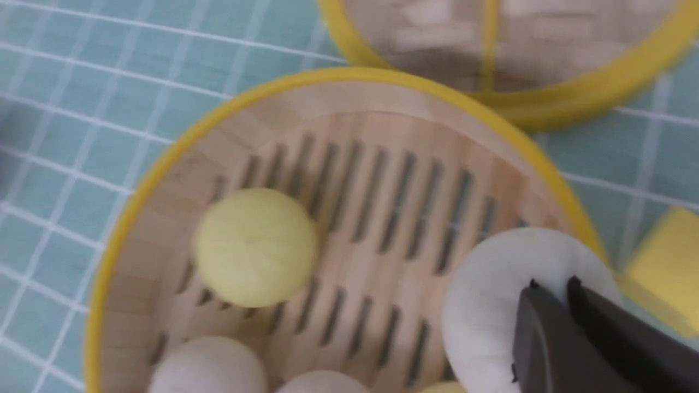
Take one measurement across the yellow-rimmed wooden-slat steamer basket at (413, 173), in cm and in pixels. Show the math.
Real size: about 20.6 cm
Edges: (114, 230), (593, 230)
Apparent size = 593 - 114 = 479 px
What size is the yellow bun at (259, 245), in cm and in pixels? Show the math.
Real size: about 5.4 cm
Edges: (204, 280), (308, 215)
Apparent size = sqrt((308 - 204)^2 + (280 - 215)^2) = 123 px
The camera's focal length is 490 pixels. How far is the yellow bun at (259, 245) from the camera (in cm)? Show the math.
Depth = focal length * real size / apparent size = 490 * 5.4 / 123 = 21.5 cm
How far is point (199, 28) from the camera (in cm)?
33.8
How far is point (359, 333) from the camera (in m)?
0.226
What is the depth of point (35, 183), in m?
0.347
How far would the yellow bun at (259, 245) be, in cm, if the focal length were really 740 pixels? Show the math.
Depth = focal length * real size / apparent size = 740 * 5.4 / 123 = 32.5 cm
